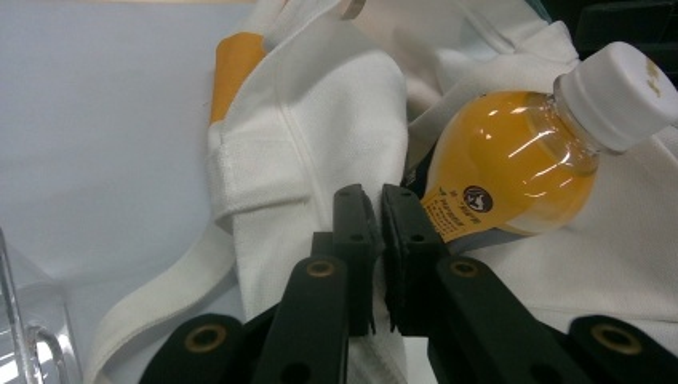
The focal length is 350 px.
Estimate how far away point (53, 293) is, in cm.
15.8
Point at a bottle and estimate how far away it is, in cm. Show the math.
Position in the image: (502, 180)
Edge pixels: (509, 91), (584, 202)
Span in the image = √((584 − 509)² + (202 − 91)²) = 134 px
True span ≈ 4.7 cm
Distance from the camera = focal length × true span ÷ span in the image = 350 × 4.7 ÷ 134 = 12.3 cm
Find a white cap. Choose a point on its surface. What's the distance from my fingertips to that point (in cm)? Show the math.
Where the fingertips would meet: pixel (368, 215), depth ≈ 11.4 cm
White cap: pixel (619, 95), depth ≈ 9.6 cm
Ahead = object depth − fingertip depth = 9.6 − 11.4 = -1.8 cm
Right of the fingertips ≈ 6.9 cm
Down from the fingertips ≈ -3.5 cm
Distance = √(ahead² + right² + down²) = √((-1.8)² + 6.9² + (-3.5)²) = 7.9 cm
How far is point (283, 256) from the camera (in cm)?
11.5
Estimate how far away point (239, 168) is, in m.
0.127
